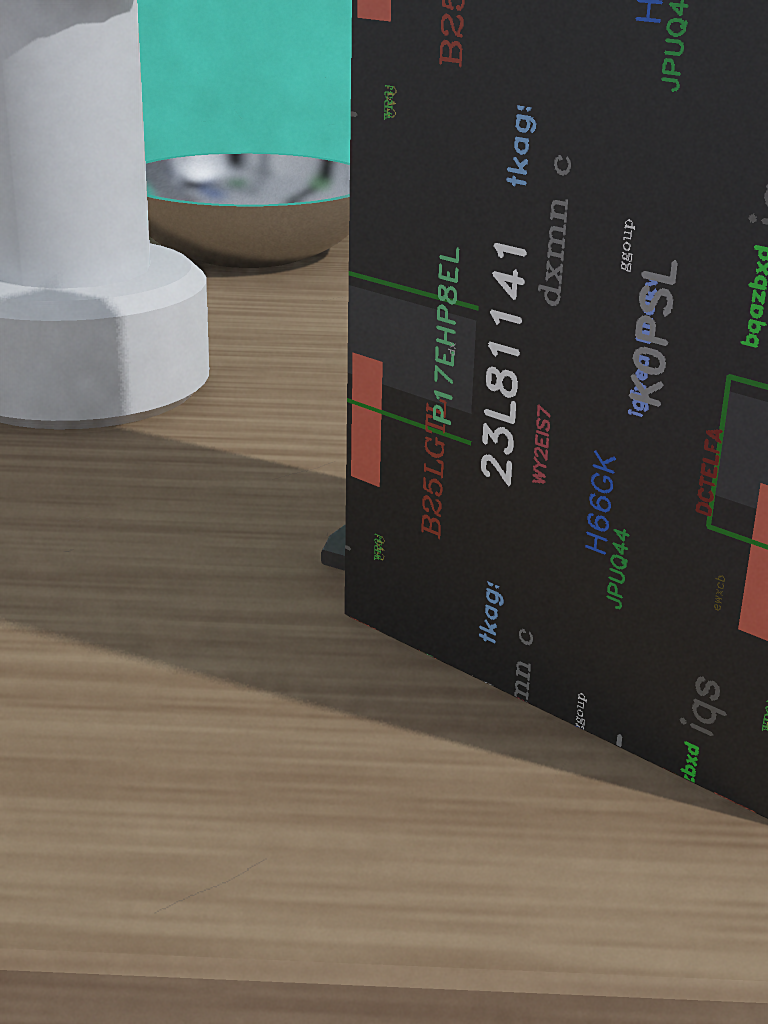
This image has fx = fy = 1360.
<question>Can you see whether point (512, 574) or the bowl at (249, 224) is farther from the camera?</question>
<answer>The bowl at (249, 224).</answer>
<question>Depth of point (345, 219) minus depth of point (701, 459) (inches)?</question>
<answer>11.4 in.</answer>
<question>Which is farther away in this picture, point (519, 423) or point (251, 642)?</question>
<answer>Point (251, 642).</answer>
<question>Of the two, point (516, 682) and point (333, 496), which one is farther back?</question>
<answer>Point (333, 496).</answer>
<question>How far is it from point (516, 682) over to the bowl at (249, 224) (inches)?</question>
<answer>10.8 in.</answer>
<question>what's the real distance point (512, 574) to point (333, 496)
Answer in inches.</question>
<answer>3.8 in.</answer>
